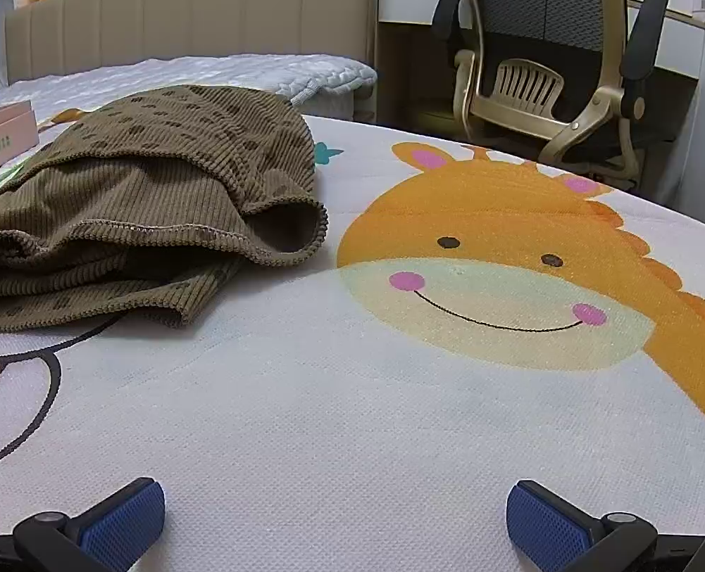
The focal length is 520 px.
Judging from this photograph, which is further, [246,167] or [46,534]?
[246,167]

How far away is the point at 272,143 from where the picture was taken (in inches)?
13.12

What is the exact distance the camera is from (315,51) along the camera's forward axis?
1.33 m

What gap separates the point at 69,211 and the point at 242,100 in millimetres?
165

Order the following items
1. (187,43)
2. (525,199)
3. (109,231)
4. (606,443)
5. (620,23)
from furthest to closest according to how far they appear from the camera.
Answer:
(187,43), (620,23), (525,199), (109,231), (606,443)

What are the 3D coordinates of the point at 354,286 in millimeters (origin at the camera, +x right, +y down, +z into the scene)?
(1, 0, 254)

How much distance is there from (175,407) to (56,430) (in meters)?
0.05

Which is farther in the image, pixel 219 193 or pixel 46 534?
pixel 219 193

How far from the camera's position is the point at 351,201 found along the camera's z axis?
0.34 m

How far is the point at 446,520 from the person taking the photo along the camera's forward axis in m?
0.14

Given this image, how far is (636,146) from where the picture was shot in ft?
3.44

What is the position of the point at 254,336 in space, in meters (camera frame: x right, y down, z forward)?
(-0.041, 0.021, 0.217)

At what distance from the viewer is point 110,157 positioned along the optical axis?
0.25 metres

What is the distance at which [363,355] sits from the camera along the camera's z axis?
8.16 inches

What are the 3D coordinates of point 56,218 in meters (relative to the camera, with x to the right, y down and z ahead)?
(-0.156, -0.041, 0.245)

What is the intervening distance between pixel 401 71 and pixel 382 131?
47.09 inches

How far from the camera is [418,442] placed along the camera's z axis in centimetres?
16.8

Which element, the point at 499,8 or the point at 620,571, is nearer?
the point at 620,571

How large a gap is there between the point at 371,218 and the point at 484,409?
0.17 m

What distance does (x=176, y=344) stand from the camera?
0.21m

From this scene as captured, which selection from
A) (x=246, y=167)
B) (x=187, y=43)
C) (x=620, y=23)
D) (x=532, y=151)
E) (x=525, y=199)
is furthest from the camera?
(x=187, y=43)

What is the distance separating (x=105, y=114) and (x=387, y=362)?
248mm

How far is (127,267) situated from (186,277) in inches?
1.22
